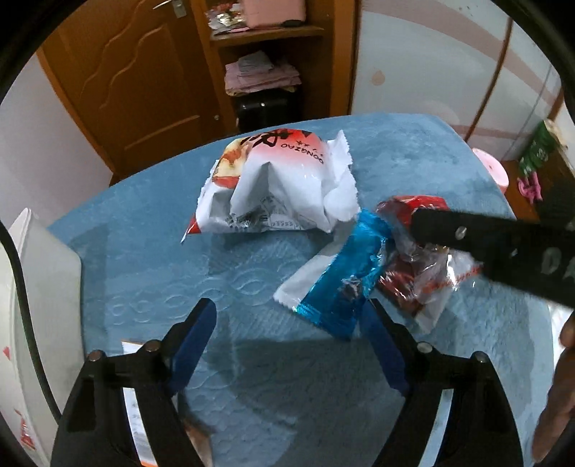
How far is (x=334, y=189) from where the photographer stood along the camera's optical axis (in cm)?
10.2

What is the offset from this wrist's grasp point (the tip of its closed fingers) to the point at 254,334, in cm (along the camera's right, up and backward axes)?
(-1.8, -1.8, 0.9)

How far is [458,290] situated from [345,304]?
9.1cm

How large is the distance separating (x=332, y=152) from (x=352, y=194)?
0.101 feet

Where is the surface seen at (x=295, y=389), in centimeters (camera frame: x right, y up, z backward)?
(0.5, -8.3, -10.6)

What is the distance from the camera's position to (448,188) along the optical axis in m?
0.155

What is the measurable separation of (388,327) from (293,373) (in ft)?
0.202

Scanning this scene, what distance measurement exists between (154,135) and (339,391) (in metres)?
1.418

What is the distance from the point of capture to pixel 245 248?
145 millimetres

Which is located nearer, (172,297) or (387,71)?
(172,297)

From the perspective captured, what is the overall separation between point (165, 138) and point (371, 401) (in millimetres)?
1437

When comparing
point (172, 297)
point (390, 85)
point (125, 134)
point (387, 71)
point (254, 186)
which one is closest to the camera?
point (254, 186)

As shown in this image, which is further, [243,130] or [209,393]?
[243,130]

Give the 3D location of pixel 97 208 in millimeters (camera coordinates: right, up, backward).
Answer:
(-213, 41, -180)

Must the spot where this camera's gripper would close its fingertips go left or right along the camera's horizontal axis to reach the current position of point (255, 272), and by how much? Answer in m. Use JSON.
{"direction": "left", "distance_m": 0.019}

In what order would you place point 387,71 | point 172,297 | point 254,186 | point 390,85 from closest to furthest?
point 254,186
point 172,297
point 387,71
point 390,85

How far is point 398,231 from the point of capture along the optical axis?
12.0cm

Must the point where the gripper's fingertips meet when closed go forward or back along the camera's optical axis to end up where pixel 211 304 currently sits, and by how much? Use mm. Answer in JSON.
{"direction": "back", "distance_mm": 23}

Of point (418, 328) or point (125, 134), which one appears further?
point (125, 134)

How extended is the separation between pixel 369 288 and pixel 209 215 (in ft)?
0.301

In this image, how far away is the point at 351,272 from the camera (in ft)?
0.362

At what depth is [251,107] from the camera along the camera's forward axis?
0.697 metres

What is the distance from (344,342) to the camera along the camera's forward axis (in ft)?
0.380

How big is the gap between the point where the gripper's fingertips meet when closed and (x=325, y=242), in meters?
0.046

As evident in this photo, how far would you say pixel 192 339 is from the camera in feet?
0.271

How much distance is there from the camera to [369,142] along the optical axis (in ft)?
0.593

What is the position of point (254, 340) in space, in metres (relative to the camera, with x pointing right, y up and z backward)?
(-0.018, -0.056, -0.120)
